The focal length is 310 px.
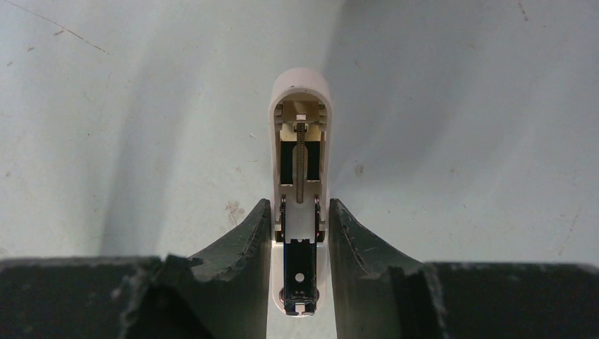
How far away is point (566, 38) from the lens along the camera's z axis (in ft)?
0.47

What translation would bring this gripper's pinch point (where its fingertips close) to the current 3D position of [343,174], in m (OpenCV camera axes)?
(0.022, -0.015, 0.010)

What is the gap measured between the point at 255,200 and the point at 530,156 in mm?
142

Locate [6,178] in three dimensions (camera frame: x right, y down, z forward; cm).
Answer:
(-17.5, 0.5, 17.8)

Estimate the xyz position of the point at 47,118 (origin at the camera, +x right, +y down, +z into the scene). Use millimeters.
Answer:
(-145, -29, 171)

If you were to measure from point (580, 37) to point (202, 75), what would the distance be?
184mm

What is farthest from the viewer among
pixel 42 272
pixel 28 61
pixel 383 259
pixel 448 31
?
pixel 28 61

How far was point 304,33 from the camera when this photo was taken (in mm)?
153

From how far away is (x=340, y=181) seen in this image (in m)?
0.16

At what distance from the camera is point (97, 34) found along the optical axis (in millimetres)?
162

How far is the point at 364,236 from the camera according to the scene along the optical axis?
0.10 meters

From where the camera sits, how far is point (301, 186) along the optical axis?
0.393 ft

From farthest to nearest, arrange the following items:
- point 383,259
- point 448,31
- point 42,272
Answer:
point 448,31 > point 383,259 > point 42,272

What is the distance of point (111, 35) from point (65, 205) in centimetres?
10.1

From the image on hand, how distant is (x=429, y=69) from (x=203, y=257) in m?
0.13

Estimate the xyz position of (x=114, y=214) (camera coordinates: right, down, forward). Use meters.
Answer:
(-0.108, 0.026, 0.174)

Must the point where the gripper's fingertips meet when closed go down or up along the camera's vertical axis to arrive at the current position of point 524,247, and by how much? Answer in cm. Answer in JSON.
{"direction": "down", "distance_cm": 2.2}

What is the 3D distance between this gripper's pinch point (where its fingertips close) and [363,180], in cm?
3.6

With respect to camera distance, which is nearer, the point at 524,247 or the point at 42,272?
the point at 42,272

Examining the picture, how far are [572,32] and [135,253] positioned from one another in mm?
254

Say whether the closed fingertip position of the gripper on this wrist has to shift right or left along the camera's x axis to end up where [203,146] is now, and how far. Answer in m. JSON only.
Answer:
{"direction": "left", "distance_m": 0.052}

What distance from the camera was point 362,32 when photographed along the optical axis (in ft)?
0.49

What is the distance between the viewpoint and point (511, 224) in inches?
6.07

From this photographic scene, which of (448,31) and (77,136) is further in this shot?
(77,136)

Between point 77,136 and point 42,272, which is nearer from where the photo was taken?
point 42,272

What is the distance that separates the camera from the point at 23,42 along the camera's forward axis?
6.57 inches

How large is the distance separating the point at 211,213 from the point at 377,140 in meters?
0.10
